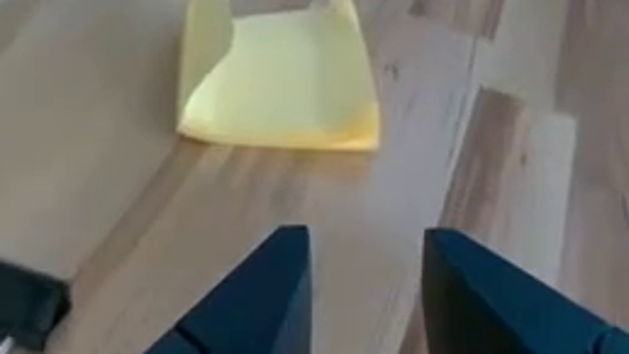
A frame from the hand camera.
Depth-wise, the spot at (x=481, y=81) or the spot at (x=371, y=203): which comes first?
Of the two, the spot at (x=481, y=81) and the spot at (x=371, y=203), the one nearest the camera is the spot at (x=371, y=203).
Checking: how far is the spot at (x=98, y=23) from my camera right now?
From the look of it, the spot at (x=98, y=23) is 33.4 centimeters from the camera.
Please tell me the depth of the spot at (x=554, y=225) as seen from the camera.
The estimated depth of the spot at (x=554, y=225) from the camera is 29.4 centimeters.
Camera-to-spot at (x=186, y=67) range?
Along the camera's viewing axis, the spot at (x=186, y=67) is 31.8 centimeters out.
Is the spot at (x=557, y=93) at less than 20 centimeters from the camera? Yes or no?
No.
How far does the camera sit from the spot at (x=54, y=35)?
Seen from the camera, the spot at (x=54, y=35) lies at a depth of 32.3 centimeters.
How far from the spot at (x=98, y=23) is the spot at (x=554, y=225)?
The real-world distance between the spot at (x=554, y=225) and the spot at (x=98, y=23) is approximately 20.3 centimeters.
